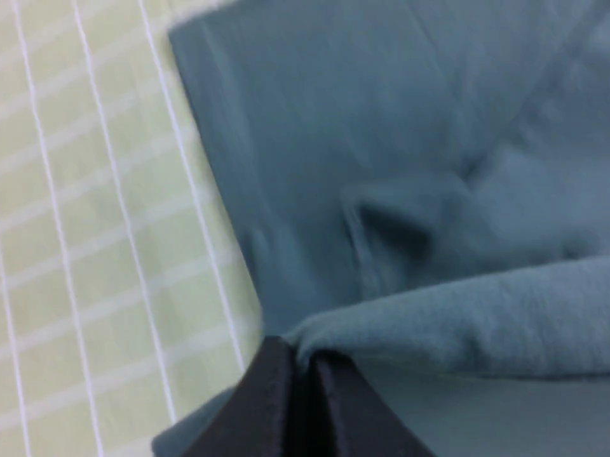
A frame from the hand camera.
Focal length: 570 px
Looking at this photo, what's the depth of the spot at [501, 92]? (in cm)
Approximately 29.9 centimetres
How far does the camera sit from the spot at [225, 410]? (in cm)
Approximately 8.5 centimetres
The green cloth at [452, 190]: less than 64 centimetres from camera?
Yep
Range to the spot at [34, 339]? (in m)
Approximately 0.342 metres
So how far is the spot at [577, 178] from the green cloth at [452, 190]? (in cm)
Approximately 5.7 centimetres
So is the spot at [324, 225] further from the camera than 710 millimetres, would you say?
Nope
